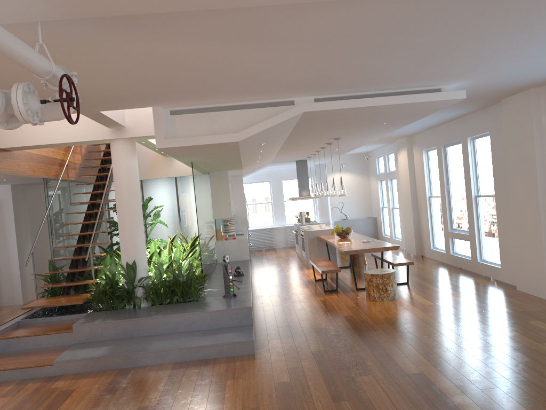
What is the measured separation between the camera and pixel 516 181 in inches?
256

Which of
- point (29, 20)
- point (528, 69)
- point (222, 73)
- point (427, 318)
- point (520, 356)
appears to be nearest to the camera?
point (29, 20)

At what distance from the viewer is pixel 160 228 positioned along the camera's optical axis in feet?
34.4

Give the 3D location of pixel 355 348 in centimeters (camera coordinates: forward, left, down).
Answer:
(490, -85, 148)

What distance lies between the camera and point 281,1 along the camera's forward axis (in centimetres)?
240

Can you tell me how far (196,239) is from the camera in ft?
29.0

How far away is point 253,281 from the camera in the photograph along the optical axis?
9.44m

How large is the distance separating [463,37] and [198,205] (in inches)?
182

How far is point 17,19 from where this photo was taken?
2322 mm

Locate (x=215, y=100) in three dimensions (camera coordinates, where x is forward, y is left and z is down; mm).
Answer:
(4985, 610, -1099)

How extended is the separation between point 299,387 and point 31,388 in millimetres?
2645

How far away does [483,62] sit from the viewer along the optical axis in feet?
14.4

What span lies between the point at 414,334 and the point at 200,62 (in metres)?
3.63

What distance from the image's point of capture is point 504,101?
663 centimetres

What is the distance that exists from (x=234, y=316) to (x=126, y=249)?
1.72 metres

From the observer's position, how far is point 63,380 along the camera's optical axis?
4.74 meters

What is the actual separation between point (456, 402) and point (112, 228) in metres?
7.63

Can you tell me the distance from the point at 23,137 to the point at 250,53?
3967mm

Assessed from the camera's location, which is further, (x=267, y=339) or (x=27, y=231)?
(x=27, y=231)

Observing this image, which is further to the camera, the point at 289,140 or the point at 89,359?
the point at 289,140

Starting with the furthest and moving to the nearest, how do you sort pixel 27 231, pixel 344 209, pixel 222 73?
pixel 344 209 → pixel 27 231 → pixel 222 73

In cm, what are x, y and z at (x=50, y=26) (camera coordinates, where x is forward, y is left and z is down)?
(265, 124, -100)

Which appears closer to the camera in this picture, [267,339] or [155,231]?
[267,339]
